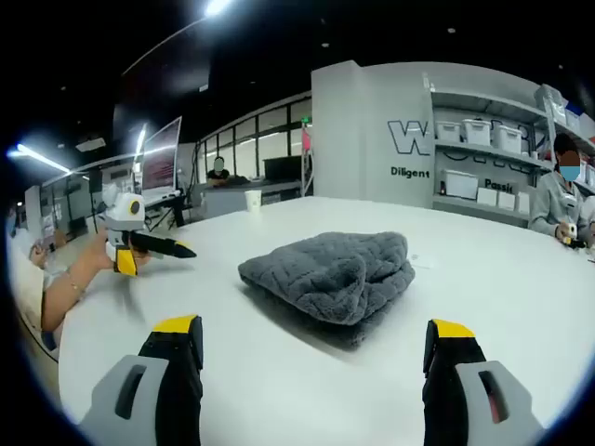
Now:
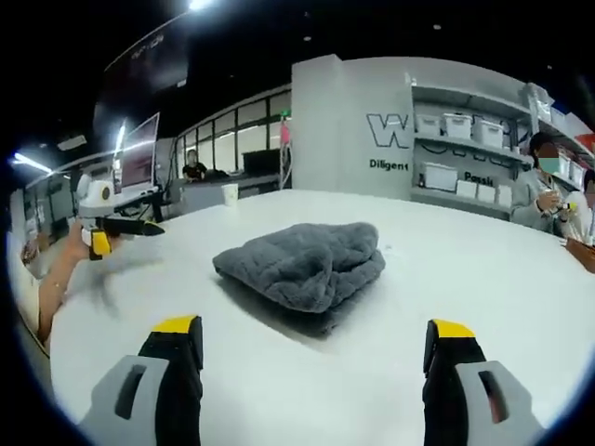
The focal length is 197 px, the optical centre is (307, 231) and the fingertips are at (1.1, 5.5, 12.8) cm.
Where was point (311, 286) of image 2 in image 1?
[345, 298]
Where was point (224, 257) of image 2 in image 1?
[251, 266]
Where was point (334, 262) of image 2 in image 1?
[367, 273]
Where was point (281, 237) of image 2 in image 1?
[310, 246]
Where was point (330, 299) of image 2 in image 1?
[363, 311]
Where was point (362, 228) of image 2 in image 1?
[392, 238]
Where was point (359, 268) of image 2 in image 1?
[390, 279]
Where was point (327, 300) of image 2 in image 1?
[360, 312]
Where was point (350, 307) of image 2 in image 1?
[381, 318]
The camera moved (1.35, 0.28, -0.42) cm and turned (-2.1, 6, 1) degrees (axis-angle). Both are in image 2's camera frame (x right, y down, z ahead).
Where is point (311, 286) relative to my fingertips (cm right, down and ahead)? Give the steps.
Same point in image 1: (345, 298)
Lens distortion: too large to triangulate
Depth ~ 17.2 cm
Right of the camera ~ 0.3 cm
Down from the camera ~ 5.0 cm
Offset = (right, down, depth) - fingertips = (0.3, 5.0, 17.2) - (1.1, 5.5, 12.8) = (-0.8, -0.5, 4.4) cm
Between the fingers? no
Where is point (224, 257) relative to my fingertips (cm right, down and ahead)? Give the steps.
Same point in image 1: (251, 266)
Lens distortion: small
With the camera's turn undone = (251, 266) rotated by (2.1, -6, -1) degrees = (229, 261)
Disparity in x = 229 - 224 = 5 px, too small to triangulate
Depth ~ 25.1 cm
Right of the camera ~ -11.4 cm
Down from the camera ~ 3.6 cm
Offset = (right, down, depth) - fingertips = (-11.4, 3.6, 25.1) - (1.1, 5.5, 12.8) = (-12.5, -1.9, 12.3) cm
Between the fingers? no
